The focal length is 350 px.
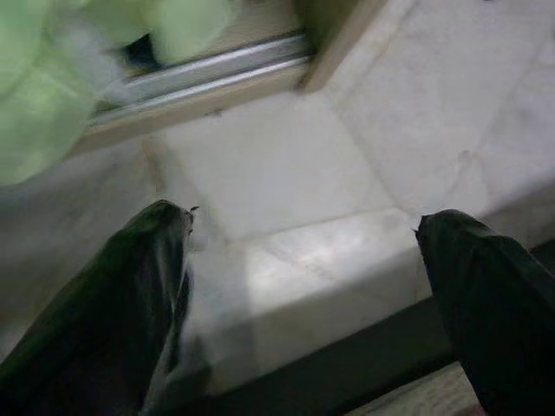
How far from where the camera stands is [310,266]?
64.9 cm

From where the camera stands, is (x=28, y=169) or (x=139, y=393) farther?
(x=28, y=169)

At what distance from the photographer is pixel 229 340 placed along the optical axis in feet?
2.040

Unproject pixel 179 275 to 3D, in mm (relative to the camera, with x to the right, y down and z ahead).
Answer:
(-26, 18, 93)

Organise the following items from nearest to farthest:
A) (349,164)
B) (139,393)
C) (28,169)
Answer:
(139,393), (28,169), (349,164)

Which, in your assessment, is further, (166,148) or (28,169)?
(166,148)

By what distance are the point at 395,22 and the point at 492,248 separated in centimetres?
73.9

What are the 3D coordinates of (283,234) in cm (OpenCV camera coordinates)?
(1.0, 5.2, 64.0)

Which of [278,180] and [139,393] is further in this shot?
[278,180]

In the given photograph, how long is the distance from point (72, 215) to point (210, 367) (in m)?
0.344

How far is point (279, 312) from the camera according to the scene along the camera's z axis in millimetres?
641

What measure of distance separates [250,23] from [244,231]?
0.330 m

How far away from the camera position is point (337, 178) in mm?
656

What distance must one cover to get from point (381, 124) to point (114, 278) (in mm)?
674

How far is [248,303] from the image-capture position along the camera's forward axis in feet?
2.061

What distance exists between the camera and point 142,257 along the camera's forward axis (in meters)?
0.070

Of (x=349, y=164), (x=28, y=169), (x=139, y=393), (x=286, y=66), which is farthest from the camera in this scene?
(x=349, y=164)

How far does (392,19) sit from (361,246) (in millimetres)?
445

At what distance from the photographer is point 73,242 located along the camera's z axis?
577 mm

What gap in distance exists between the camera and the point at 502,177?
73.8 centimetres

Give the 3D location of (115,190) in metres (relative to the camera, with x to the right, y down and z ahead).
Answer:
(-0.268, -0.026, 0.586)

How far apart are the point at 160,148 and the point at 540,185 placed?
30.86 inches

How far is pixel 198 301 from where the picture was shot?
2.005ft
